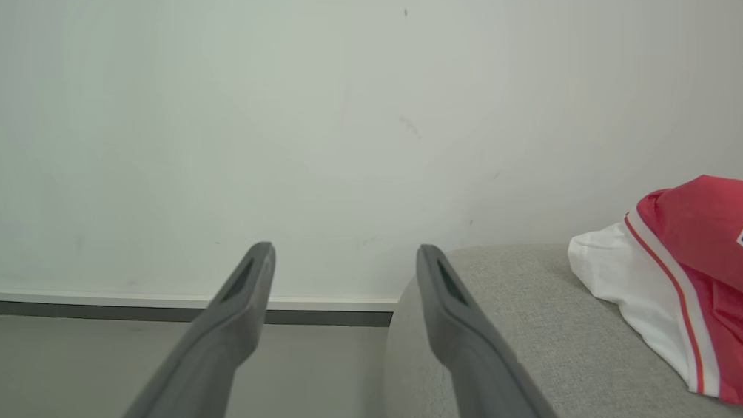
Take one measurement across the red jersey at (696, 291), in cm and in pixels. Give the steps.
Actual size ≈ 14.2 cm
Edge pixels: (696, 179), (696, 392)
Size in the image = 392 - 179 = 213 px
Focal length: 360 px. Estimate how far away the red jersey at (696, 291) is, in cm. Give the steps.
Depth = focal length × actual size / size in the image = 360 × 14.2 / 213 = 24.0 cm
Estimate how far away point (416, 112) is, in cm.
57.1
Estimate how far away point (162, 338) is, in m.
0.74
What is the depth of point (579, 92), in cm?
55.1
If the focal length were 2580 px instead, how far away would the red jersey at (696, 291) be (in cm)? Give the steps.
Depth = focal length × actual size / size in the image = 2580 × 14.2 / 213 = 172.0 cm
